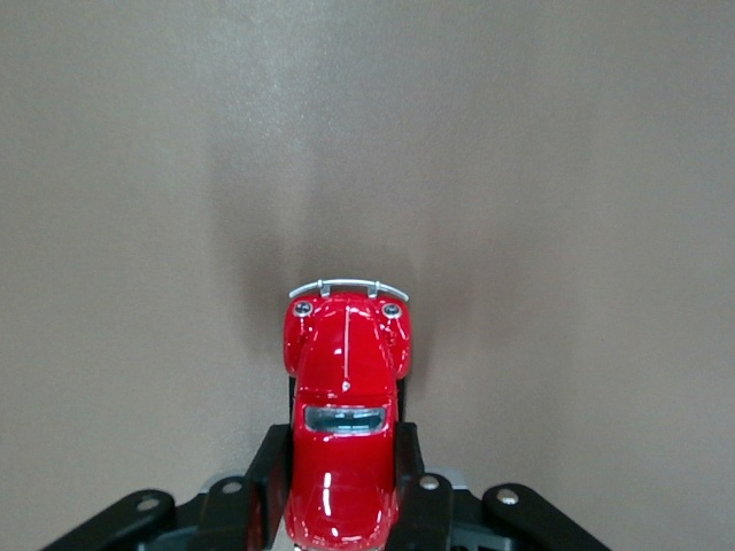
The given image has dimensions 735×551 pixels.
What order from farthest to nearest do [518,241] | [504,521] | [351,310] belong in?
[518,241] > [351,310] > [504,521]

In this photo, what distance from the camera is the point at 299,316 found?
15.4 centimetres

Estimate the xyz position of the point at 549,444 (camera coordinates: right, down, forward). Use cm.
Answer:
(7.6, 7.0, 18.7)

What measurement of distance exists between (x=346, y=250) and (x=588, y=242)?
0.095 m

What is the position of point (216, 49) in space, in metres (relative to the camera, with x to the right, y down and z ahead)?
(-0.056, -0.083, 0.159)

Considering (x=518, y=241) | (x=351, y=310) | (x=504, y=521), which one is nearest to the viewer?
(x=504, y=521)

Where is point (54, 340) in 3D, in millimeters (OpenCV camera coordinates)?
(-125, 24, 174)

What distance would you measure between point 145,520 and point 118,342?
0.092 m

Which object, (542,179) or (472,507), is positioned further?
(542,179)

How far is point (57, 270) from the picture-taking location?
170 mm

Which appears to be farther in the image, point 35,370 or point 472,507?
point 35,370

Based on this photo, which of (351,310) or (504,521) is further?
(351,310)

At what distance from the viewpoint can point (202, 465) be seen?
18.4 centimetres

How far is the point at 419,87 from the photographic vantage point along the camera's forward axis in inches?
6.45

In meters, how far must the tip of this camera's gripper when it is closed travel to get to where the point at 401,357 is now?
0.041

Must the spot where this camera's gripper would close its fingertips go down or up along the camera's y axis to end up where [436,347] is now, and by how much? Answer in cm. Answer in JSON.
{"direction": "up", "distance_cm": 3.5}

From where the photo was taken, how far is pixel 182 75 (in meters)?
0.160

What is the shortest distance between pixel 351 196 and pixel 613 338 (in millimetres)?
121

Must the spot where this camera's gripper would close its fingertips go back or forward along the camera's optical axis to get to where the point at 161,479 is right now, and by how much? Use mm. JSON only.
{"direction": "forward", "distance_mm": 20}

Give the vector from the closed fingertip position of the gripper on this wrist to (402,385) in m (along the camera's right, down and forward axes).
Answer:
(0.023, -0.020, 0.014)

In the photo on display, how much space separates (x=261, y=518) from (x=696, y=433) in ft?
0.599

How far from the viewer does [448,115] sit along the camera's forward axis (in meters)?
0.165

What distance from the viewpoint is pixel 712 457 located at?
191 mm

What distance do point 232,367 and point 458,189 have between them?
113 millimetres

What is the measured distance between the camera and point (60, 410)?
0.178 m

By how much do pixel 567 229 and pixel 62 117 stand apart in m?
0.194

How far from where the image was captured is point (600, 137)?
16.8 cm
